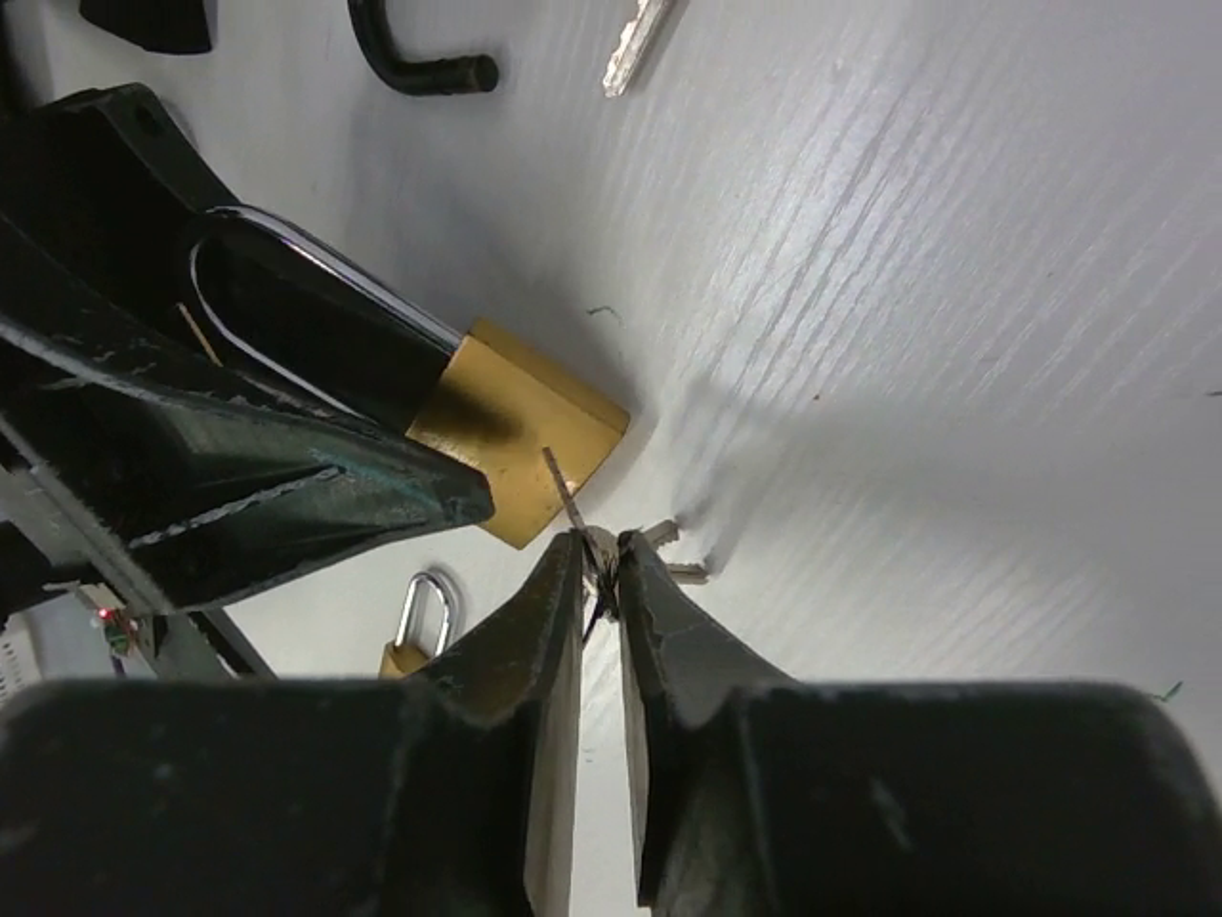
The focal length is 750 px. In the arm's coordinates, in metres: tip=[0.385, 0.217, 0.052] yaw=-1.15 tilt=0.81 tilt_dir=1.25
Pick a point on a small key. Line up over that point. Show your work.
Small key: pixel (642, 29)
Spot straight below the gripper: (710, 479)
Gap right in the image ~ -0.019 m
Gap up in the image ~ 0.097 m
Image right, in the arm's axes = (cos(yaw), sin(yaw)) = (cos(-1.15), sin(-1.15)) = (0.408, -0.913)
Image up, in the arm's axes = (-sin(yaw), cos(yaw)) = (0.913, 0.408)
Move = gap right * image right + gap up * image up = -0.019 * (0.408, -0.913) + 0.097 * (0.913, 0.408) = (0.081, 0.057) m
Goal = tip + move = (0.385, 0.217) + (0.081, 0.057) = (0.466, 0.274) m
Distance to move = sqrt(0.081**2 + 0.057**2) = 0.099 m
Lined up before moving (within 0.02 m)? 0.099 >= 0.02, so no
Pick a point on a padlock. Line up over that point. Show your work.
Padlock: pixel (401, 658)
Spot straight below the gripper: (710, 479)
Gap right in the image ~ -0.130 m
Gap up in the image ~ -0.109 m
Image right, in the arm's axes = (cos(yaw), sin(yaw)) = (cos(-1.15), sin(-1.15)) = (0.408, -0.913)
Image up, in the arm's axes = (-sin(yaw), cos(yaw)) = (0.913, 0.408)
Move = gap right * image right + gap up * image up = -0.130 * (0.408, -0.913) + (-0.109) * (0.913, 0.408) = (-0.153, 0.074) m
Goal = tip + move = (0.385, 0.217) + (-0.153, 0.074) = (0.232, 0.291) m
Distance to move = sqrt((-0.153)**2 + 0.074**2) = 0.170 m
Lined up before moving (within 0.02 m)? 0.170 >= 0.02, so no
